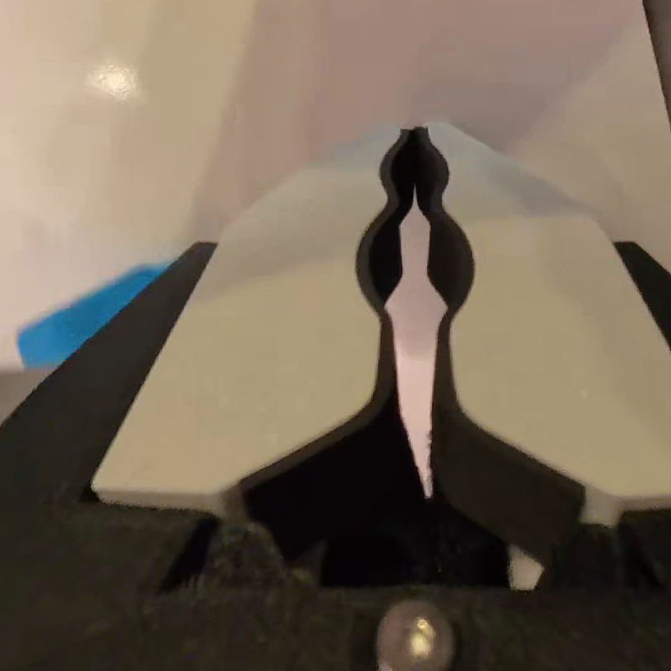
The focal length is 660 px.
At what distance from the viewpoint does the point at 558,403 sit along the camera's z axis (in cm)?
7.3

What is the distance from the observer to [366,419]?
0.242 ft

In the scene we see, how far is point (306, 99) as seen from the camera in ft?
0.485

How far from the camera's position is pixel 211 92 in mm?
158

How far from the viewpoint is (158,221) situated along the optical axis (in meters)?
0.178

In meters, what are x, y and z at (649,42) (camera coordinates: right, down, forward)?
(0.061, -0.056, 0.113)

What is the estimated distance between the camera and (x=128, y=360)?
8.2cm

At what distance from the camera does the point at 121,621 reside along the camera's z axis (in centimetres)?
5.9

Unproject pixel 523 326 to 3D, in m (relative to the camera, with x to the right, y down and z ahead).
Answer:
(0.023, -0.002, 0.081)

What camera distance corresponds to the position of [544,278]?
0.086m

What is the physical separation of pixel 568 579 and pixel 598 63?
0.326 feet

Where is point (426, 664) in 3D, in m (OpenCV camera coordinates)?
(0.008, 0.025, 0.059)

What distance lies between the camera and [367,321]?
3.28 inches
